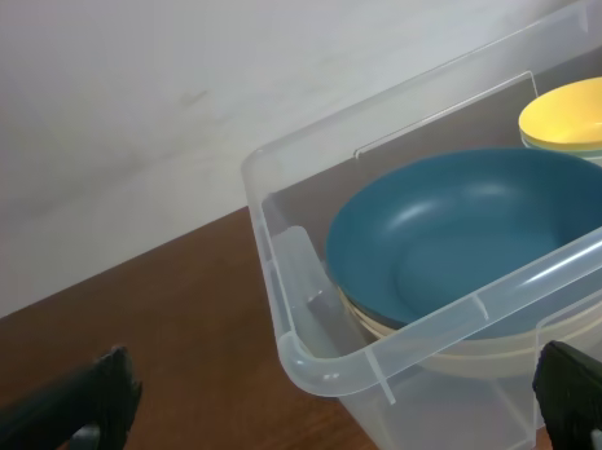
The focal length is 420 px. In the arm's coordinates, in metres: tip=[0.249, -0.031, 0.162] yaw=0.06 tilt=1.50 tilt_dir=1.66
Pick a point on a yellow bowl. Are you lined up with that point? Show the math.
Yellow bowl: pixel (600, 113)
Spot straight below the gripper: below the picture
Gap right in the picture ≈ 0.220 m
Gap up in the picture ≈ 0.332 m
Picture right, in the arm's axes = (cos(yaw), sin(yaw)) = (cos(0.06), sin(0.06)) = (0.998, 0.060)
Picture up, in the arm's axes = (-sin(yaw), cos(yaw)) = (-0.060, 0.998)
Move = gap right * picture right + gap up * picture up = 0.220 * (0.998, 0.060) + 0.332 * (-0.060, 0.998) = (0.200, 0.345) m
Goal = tip + move = (0.249, -0.031) + (0.200, 0.345) = (0.449, 0.314) m
Distance to move = sqrt(0.200^2 + 0.345^2) = 0.399 m
Lined up (within 0.02 m)? 0.399 >= 0.02, so no
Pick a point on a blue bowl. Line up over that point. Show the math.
Blue bowl: pixel (452, 221)
Spot straight below the gripper: below the picture
Gap right in the picture ≈ 0.053 m
Gap up in the picture ≈ 0.245 m
Picture right, in the arm's axes = (cos(yaw), sin(yaw)) = (cos(0.06), sin(0.06)) = (0.998, 0.060)
Picture up, in the arm's axes = (-sin(yaw), cos(yaw)) = (-0.060, 0.998)
Move = gap right * picture right + gap up * picture up = 0.053 * (0.998, 0.060) + 0.245 * (-0.060, 0.998) = (0.038, 0.248) m
Goal = tip + move = (0.249, -0.031) + (0.038, 0.248) = (0.287, 0.217) m
Distance to move = sqrt(0.038^2 + 0.248^2) = 0.251 m
Lined up to begin with (within 0.02 m)? 0.251 >= 0.02, so no
